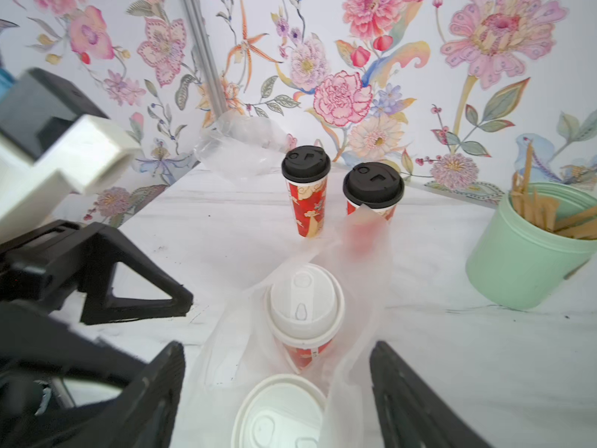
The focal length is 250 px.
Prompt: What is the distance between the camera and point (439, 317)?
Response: I'd say 17.0 in.

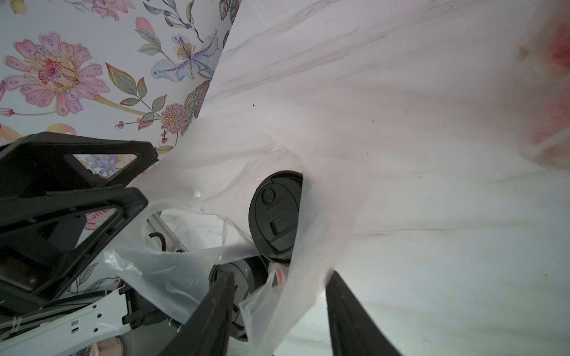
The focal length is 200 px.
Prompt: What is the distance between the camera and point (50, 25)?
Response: I'd say 15.6 in.

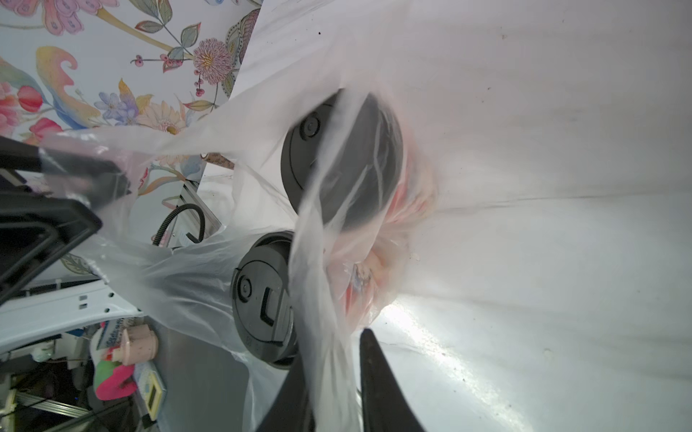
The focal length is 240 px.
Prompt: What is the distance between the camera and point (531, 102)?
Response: I'd say 9.4 in.

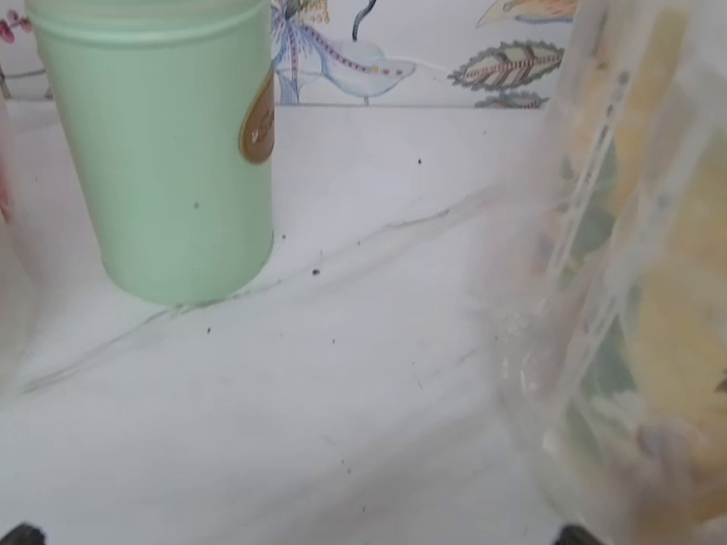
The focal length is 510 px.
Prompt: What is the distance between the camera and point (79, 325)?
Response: I'd say 10.0 in.

